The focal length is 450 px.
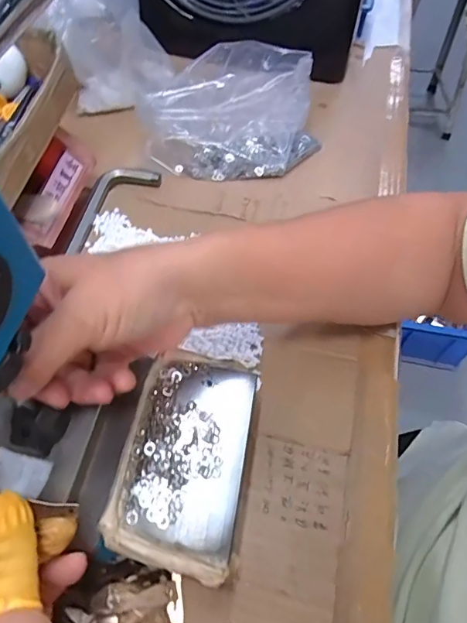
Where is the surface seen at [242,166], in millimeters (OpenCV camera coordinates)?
(9, -146, 445)

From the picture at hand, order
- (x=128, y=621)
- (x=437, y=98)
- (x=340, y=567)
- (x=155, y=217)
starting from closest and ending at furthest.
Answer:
(x=128, y=621)
(x=340, y=567)
(x=155, y=217)
(x=437, y=98)

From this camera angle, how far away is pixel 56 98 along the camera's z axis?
33.1cm

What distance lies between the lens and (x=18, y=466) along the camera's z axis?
241 millimetres

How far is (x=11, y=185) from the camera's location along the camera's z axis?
30.9 centimetres

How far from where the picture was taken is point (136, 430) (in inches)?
10.46

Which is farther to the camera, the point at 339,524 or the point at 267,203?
the point at 267,203

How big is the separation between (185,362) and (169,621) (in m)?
0.142

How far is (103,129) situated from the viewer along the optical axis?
50.6 cm

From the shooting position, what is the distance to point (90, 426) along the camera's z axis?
0.824 ft

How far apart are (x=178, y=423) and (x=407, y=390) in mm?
955

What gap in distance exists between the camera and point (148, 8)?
592mm

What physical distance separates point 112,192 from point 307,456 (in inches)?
11.57

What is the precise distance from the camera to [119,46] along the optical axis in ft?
1.484

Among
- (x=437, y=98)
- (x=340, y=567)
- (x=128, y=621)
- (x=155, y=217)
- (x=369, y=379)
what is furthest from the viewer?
(x=437, y=98)

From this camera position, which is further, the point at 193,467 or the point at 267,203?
the point at 267,203

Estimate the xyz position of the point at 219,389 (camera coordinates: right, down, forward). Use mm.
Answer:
(-9, 49, 284)

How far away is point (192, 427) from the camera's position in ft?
0.884

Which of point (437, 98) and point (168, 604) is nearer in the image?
point (168, 604)

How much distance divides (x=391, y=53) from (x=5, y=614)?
2.194ft

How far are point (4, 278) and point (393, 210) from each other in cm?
24.1

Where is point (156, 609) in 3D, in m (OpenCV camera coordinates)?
(-0.042, 0.163, 0.250)

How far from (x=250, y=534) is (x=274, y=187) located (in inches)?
12.13
